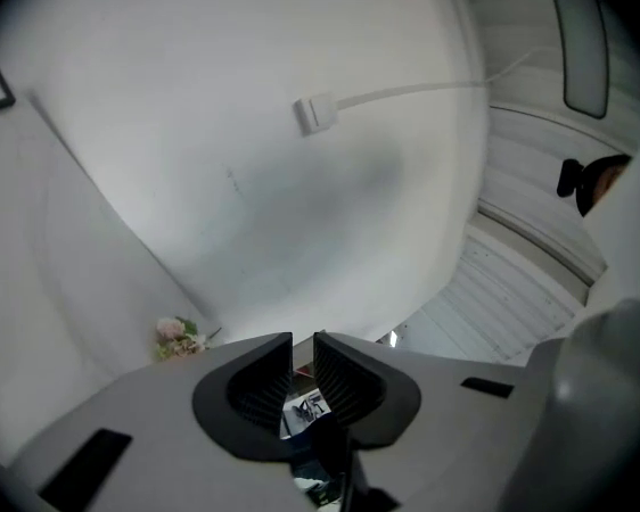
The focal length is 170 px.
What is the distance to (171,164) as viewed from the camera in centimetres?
28.4

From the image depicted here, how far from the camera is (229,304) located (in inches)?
22.89

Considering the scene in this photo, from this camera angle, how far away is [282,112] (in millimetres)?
330

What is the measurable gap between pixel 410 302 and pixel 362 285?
0.882 meters

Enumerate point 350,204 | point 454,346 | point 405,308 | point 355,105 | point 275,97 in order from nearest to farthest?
point 275,97 < point 355,105 < point 350,204 < point 405,308 < point 454,346

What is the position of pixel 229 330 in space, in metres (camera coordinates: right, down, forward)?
(-0.386, 0.327, 0.656)

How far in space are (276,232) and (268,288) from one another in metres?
0.232

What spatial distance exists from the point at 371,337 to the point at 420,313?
1.798 meters

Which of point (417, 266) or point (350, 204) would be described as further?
point (417, 266)

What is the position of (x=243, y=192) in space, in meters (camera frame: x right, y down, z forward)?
(-0.199, -0.164, 0.403)

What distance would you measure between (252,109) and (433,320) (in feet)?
10.847

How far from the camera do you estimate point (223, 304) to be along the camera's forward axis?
569mm

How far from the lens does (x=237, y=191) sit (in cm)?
39.5

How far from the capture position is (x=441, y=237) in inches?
42.03

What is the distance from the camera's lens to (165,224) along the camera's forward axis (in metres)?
0.346

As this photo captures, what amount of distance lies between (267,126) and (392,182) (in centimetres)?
48.6

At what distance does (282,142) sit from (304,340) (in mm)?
998

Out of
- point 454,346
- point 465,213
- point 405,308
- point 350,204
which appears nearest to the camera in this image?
point 350,204

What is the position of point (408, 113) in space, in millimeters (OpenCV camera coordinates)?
(317, -494, 457)

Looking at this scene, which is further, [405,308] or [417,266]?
[405,308]

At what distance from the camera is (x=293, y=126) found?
36.2 cm

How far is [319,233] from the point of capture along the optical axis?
1.933 feet

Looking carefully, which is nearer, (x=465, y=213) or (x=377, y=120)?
(x=377, y=120)
